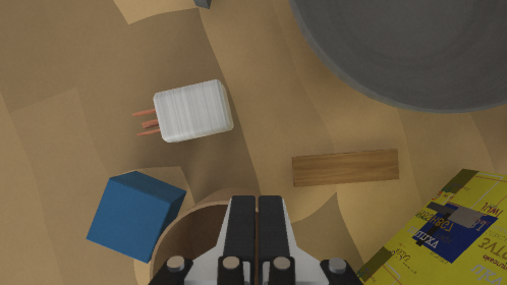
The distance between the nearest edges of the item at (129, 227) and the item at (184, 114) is 1 inch.
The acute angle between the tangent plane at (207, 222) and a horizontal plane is 0°.
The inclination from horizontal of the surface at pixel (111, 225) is 0°.
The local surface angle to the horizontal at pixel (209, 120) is 1°.
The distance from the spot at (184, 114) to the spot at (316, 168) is 4 inches.
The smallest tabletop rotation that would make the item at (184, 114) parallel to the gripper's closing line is 13°.
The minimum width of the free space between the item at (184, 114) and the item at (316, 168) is 2 inches.
